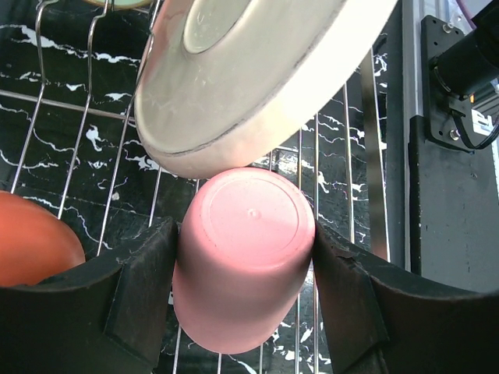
Compared to the white plate located at (239, 72), is the smooth round salmon-pink cup located at (248, 229) down or up on screen?
down
Would a finger opening of 0.12 meters be too small for the smooth round salmon-pink cup located at (248, 229)? (yes/no)
no
